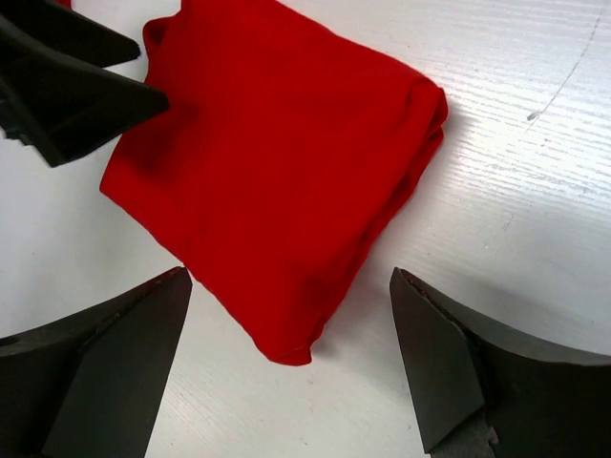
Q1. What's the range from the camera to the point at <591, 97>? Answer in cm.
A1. 18.3 cm

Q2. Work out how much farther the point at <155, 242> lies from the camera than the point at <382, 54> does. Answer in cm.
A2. 16.2 cm

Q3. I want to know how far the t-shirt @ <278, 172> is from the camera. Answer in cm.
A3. 24.1 cm

